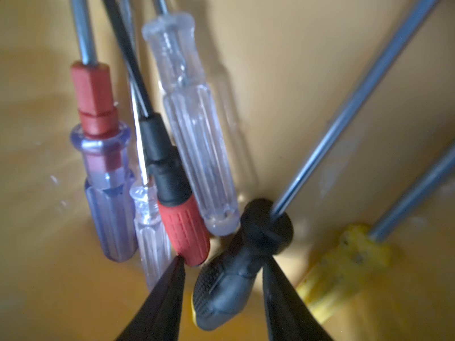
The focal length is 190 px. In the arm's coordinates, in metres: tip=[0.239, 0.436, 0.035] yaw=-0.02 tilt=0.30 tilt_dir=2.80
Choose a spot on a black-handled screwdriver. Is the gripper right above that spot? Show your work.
Black-handled screwdriver: at (220, 294)
Where the gripper would land: (218, 274)
Offset right in the image ≈ 0.003 m
Offset up in the image ≈ -0.005 m
Image right, in the arm's axes = (cos(yaw), sin(yaw)) = (cos(-0.02), sin(-0.02)) = (1.000, -0.020)
Image up, in the arm's axes = (-sin(yaw), cos(yaw)) = (0.020, 1.000)
Move = offset right * image right + offset up * image up = 0.003 * (1.000, -0.020) + (-0.005) * (0.020, 1.000) = (0.003, -0.005) m
New position = tip + move = (0.239, 0.436) + (0.003, -0.005) = (0.242, 0.431) m
Length of the move = sqrt(0.003^2 + (-0.005)^2) = 0.006 m
Lined up (within 0.02 m)? 0.006 < 0.02, so yes
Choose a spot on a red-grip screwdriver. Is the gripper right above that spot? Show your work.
Red-grip screwdriver: at (184, 233)
Where the gripper would land: (218, 274)
Offset right in the image ≈ -0.015 m
Offset up in the image ≈ 0.022 m
Image right, in the arm's axes = (cos(yaw), sin(yaw)) = (cos(-0.02), sin(-0.02)) = (1.000, -0.020)
Image up, in the arm's axes = (-sin(yaw), cos(yaw)) = (0.020, 1.000)
Move = offset right * image right + offset up * image up = -0.015 * (1.000, -0.020) + 0.022 * (0.020, 1.000) = (-0.015, 0.022) m
New position = tip + move = (0.239, 0.436) + (-0.015, 0.022) = (0.224, 0.458) m
Length of the move = sqrt((-0.015)^2 + 0.022^2) = 0.027 m
Lined up (within 0.02 m)? 0.027 >= 0.02, so no
